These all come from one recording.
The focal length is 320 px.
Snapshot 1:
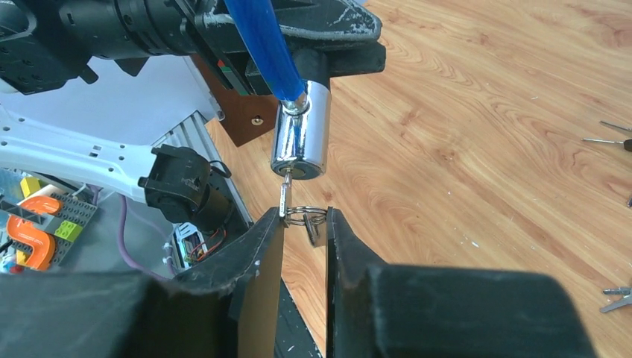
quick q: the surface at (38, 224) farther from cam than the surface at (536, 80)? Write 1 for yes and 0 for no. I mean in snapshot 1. 1
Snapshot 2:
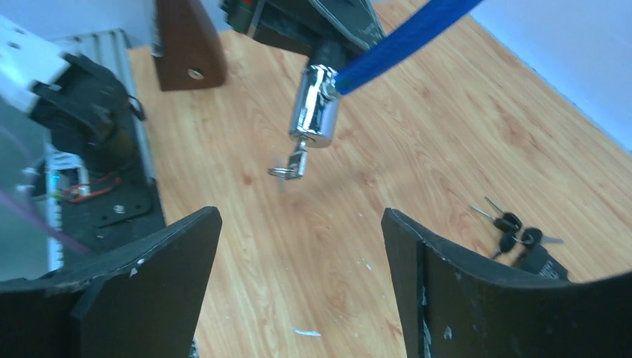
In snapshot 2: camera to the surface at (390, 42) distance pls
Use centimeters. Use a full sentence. Relative to the camera, the surface at (390, 42) sits at a depth of 11.8 cm.
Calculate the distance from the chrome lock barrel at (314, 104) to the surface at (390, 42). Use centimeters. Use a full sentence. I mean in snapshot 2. Between the chrome lock barrel at (314, 104) and the surface at (390, 42), the distance is 5.9 cm.
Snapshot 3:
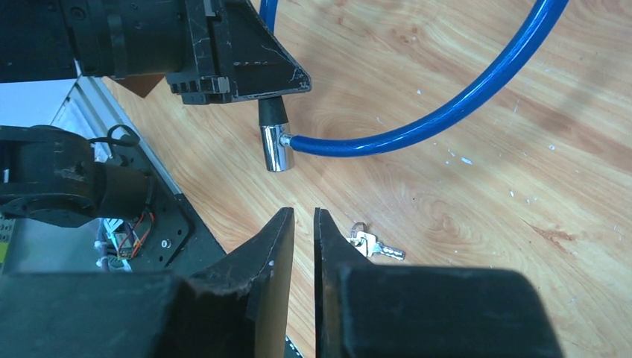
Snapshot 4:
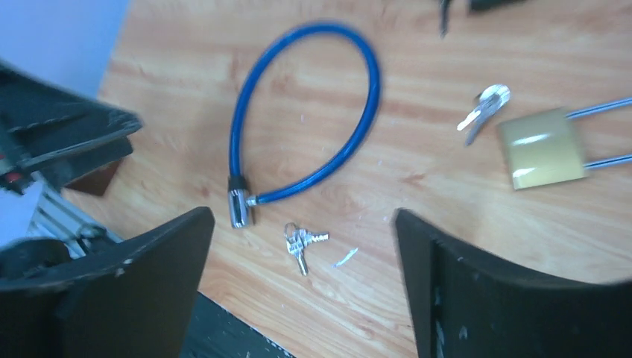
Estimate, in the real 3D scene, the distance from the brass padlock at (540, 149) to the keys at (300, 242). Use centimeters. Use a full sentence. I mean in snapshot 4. The Euclidean distance from the brass padlock at (540, 149) to the keys at (300, 242) measures 22.5 cm.
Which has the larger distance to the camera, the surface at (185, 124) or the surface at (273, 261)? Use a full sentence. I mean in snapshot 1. Between the surface at (185, 124) and the surface at (273, 261), the object deeper in the scene is the surface at (185, 124).
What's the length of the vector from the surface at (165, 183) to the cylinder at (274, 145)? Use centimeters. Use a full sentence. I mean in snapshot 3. The direct distance between the surface at (165, 183) and the cylinder at (274, 145) works out to 20.1 cm.
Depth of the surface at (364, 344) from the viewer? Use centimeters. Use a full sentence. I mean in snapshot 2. By my estimate, the surface at (364, 344) is 34.5 cm from the camera.
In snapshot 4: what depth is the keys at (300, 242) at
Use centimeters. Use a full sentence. In camera coordinates, the keys at (300, 242) have a depth of 33.3 cm.
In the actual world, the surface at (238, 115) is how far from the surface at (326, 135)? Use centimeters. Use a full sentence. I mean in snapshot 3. The 3D distance between the surface at (238, 115) and the surface at (326, 135) comes to 11.6 cm.
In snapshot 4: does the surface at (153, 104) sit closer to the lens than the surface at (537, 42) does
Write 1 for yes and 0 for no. 0
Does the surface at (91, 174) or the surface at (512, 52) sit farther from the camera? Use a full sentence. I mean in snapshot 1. Of the surface at (91, 174) and the surface at (512, 52), the camera is farther from the surface at (512, 52).
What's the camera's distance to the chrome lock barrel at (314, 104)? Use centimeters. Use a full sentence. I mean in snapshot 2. By my estimate, the chrome lock barrel at (314, 104) is 16.9 cm from the camera.
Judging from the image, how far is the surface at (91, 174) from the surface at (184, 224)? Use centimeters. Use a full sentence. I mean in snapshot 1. A straight line from the surface at (91, 174) to the surface at (184, 224) would be 19.2 cm long.
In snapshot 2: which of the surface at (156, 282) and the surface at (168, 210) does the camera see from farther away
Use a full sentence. Of the surface at (156, 282) and the surface at (168, 210), the one with the larger depth is the surface at (168, 210).
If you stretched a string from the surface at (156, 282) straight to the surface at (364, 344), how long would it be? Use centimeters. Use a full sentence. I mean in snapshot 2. Measured in 3D, the distance from the surface at (156, 282) to the surface at (364, 344) is 31.4 cm.
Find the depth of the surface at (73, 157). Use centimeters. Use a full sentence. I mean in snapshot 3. The estimated depth of the surface at (73, 157) from the camera is 30.2 cm.
